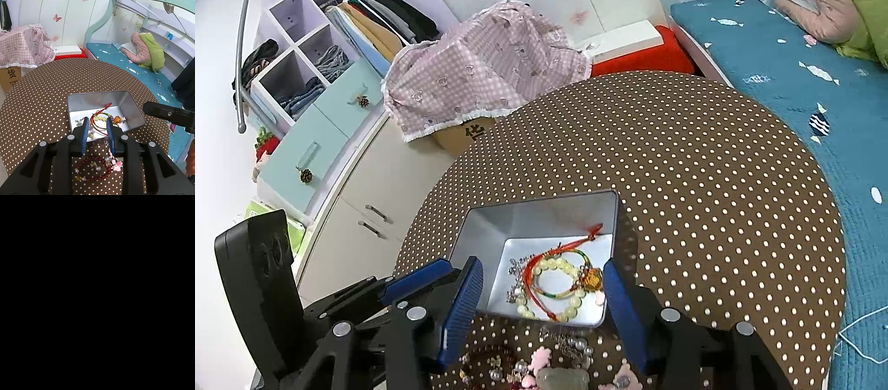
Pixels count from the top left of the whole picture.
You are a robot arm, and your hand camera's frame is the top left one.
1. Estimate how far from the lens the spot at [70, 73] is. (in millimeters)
325 millimeters.
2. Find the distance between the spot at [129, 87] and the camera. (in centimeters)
34.2 centimeters.
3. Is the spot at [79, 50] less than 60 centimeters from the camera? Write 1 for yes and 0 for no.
0
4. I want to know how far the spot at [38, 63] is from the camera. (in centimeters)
94.4 centimeters.
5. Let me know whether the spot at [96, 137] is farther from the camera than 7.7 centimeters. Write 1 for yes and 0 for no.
1
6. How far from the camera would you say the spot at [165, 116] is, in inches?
3.4 inches.
